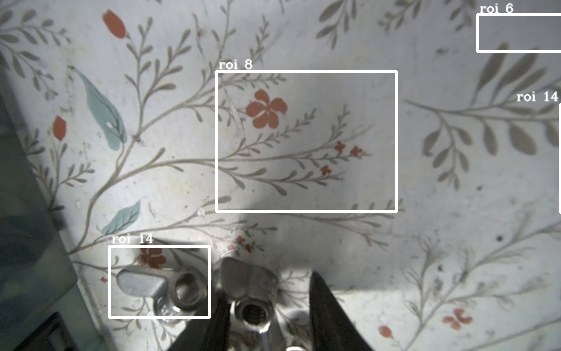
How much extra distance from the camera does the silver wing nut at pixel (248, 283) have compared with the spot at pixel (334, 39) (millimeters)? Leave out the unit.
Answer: 20
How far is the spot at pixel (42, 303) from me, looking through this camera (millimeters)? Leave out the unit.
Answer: 88
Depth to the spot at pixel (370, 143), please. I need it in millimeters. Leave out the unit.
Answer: 77
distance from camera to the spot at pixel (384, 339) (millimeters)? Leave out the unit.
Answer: 100
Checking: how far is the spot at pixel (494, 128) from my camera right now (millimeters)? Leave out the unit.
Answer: 71
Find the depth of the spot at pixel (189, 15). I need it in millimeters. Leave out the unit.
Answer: 71
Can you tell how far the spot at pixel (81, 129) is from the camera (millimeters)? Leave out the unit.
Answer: 87
